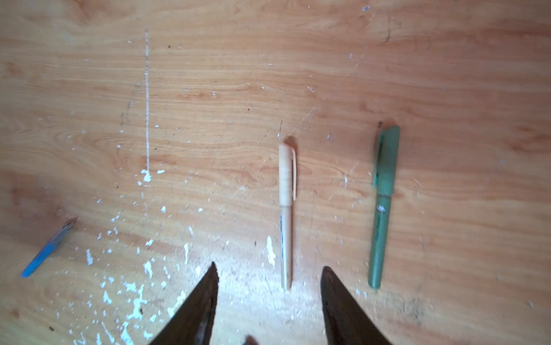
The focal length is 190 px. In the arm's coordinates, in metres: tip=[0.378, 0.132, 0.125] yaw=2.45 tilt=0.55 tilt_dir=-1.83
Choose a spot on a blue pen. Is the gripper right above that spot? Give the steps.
Blue pen: at (54, 241)
Going straight down, the gripper lands at: (293, 222)
Error right in the image ≈ -0.328 m
Error up in the image ≈ -0.038 m
Image right, in the arm's axes = (cos(yaw), sin(yaw)) = (cos(2.45), sin(2.45)) = (-0.770, 0.638)
Image up, in the arm's axes = (-sin(yaw), cos(yaw)) = (-0.638, -0.770)
Move = error right × image right + error up × image up = -0.328 × (-0.770, 0.638) + (-0.038) × (-0.638, -0.770) = (0.277, -0.180) m
Target = tip + move = (0.378, 0.132) + (0.277, -0.180) = (0.655, -0.048) m
Length of the move = √(0.277² + (-0.180)²) = 0.330 m
Lined up (within 0.02 m)? 0.330 ≥ 0.02, so no
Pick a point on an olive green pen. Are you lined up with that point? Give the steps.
Olive green pen: at (389, 137)
Going straight down, the gripper lands at: (293, 222)
Error right in the image ≈ 0.088 m
Error up in the image ≈ 0.078 m
Image right, in the arm's axes = (cos(yaw), sin(yaw)) = (cos(2.45), sin(2.45)) = (-0.770, 0.638)
Image up, in the arm's axes = (-sin(yaw), cos(yaw)) = (-0.638, -0.770)
Move = error right × image right + error up × image up = 0.088 × (-0.770, 0.638) + 0.078 × (-0.638, -0.770) = (-0.118, -0.004) m
Target = tip + move = (0.378, 0.132) + (-0.118, -0.004) = (0.260, 0.128) m
Length of the move = √((-0.118)² + (-0.004)²) = 0.118 m
Lined up (within 0.02 m)? 0.118 ≥ 0.02, so no
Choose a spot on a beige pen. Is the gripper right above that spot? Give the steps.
Beige pen: at (287, 155)
Going straight down, the gripper lands at: (293, 222)
Error right in the image ≈ -0.003 m
Error up in the image ≈ 0.065 m
Image right, in the arm's axes = (cos(yaw), sin(yaw)) = (cos(2.45), sin(2.45)) = (-0.770, 0.638)
Image up, in the arm's axes = (-sin(yaw), cos(yaw)) = (-0.638, -0.770)
Move = error right × image right + error up × image up = -0.003 × (-0.770, 0.638) + 0.065 × (-0.638, -0.770) = (-0.039, -0.052) m
Target = tip + move = (0.378, 0.132) + (-0.039, -0.052) = (0.339, 0.080) m
Length of the move = √((-0.039)² + (-0.052)²) = 0.065 m
Lined up (within 0.02 m)? 0.065 ≥ 0.02, so no
